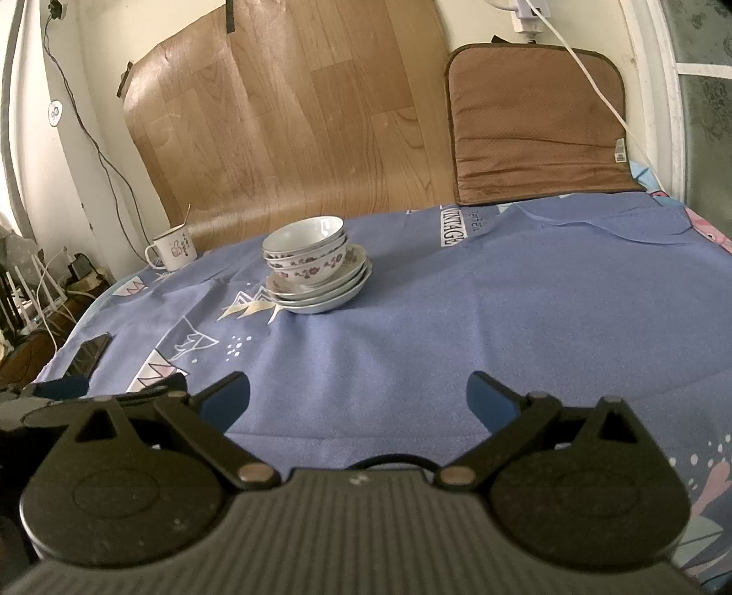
(1) Need to know the nearer one: the brown cushion seen at 540,124 or the wood-pattern sheet seen at 293,115.
Solution: the brown cushion
(2) what's the real distance the wood-pattern sheet seen at 293,115 to the surface at 609,210
Measure in cm.
Solution: approximately 55.7cm
(3) Report the depth value at the surface at 229,174. Measure in cm.
Solution: approximately 65.6cm
